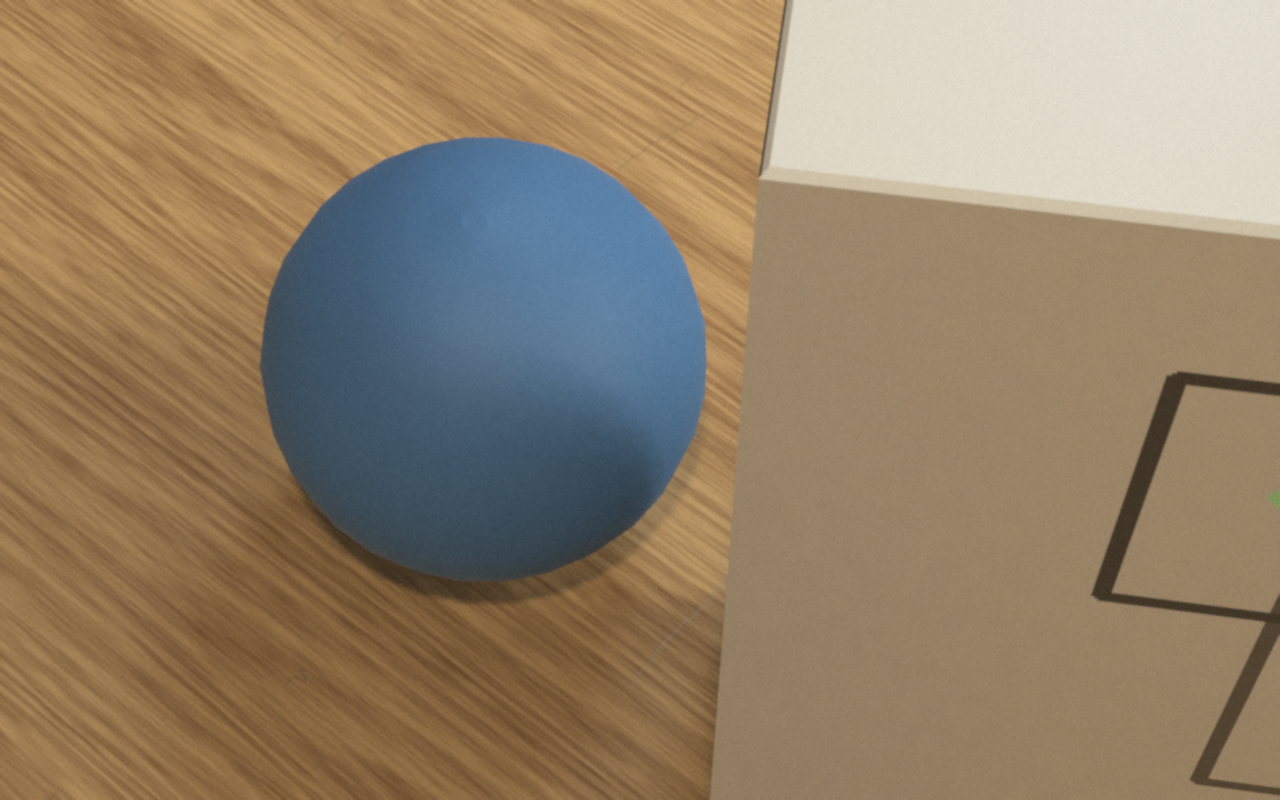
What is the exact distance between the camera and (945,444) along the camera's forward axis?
217mm

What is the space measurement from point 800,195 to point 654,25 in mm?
247

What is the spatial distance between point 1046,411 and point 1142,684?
5.2 cm

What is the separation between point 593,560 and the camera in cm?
36.6

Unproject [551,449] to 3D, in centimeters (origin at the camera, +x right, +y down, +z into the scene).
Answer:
(-1.2, 0.7, 31.9)

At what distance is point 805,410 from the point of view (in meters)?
0.216

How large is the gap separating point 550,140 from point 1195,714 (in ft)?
0.645

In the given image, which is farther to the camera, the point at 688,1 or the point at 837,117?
the point at 688,1

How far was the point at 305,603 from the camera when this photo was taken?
1.187ft

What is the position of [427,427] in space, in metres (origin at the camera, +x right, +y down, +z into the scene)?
(-0.029, 0.004, 0.316)

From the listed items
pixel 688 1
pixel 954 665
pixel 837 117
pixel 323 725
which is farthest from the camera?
pixel 688 1

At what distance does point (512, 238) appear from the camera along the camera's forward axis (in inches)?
12.55

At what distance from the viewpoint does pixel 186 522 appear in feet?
1.213

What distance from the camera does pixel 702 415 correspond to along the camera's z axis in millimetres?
382

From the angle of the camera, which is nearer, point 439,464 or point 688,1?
point 439,464

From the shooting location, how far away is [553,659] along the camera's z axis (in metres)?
0.356

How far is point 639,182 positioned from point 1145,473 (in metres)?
0.204

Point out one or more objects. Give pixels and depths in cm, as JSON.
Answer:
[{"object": "ball", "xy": [483, 359], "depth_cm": 31.4}]
